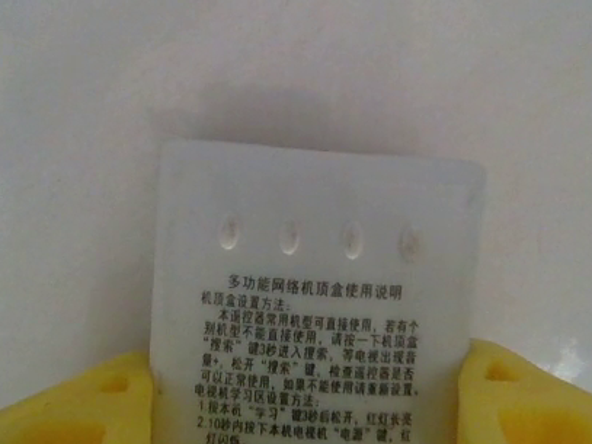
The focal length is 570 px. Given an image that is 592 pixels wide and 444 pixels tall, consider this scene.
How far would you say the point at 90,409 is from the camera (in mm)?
75

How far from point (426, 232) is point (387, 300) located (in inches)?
0.44

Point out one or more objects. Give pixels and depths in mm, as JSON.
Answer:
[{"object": "face-down remote control", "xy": [316, 259], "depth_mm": 81}]

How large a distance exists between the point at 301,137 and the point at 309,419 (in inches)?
1.75

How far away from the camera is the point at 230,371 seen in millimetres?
82

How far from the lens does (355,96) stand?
0.319 ft

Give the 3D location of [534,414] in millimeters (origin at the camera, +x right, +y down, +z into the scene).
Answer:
(30, 24, 73)

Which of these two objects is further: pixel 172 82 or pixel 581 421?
pixel 172 82

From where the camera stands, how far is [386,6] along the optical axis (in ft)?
0.313

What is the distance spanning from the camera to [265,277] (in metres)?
0.081

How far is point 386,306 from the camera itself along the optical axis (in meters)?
0.082

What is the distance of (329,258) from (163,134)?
0.036 metres

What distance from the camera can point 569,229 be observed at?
10.5 cm

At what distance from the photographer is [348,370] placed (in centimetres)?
8.2

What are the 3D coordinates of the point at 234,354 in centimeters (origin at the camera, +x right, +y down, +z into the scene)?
(-0.9, 1.8, 8.1)

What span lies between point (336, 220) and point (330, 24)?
3.6 cm
